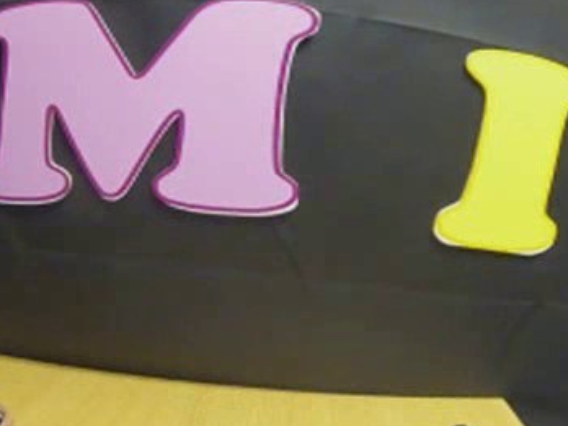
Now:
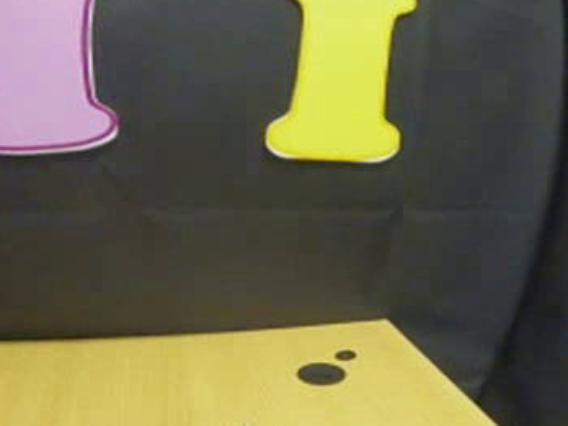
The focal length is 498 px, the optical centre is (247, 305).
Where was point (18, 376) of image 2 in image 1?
[157, 412]
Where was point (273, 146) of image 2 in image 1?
[439, 232]
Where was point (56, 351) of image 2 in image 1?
[196, 393]
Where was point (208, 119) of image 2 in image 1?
[381, 198]
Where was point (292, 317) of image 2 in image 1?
[420, 389]
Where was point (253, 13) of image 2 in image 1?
[437, 93]
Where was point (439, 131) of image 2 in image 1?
out of view
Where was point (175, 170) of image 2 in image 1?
[345, 242]
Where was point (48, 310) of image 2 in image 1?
[196, 354]
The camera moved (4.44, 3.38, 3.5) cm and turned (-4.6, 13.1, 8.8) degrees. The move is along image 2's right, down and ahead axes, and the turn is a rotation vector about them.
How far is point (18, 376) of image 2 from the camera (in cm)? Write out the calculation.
Match in image 1: (157, 412)
Lens distortion: too large to triangulate
Depth by eye ≈ 52.5 cm
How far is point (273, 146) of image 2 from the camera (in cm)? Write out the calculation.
Match in image 1: (439, 232)
Lens distortion: too large to triangulate
Depth by eye ≈ 50.8 cm
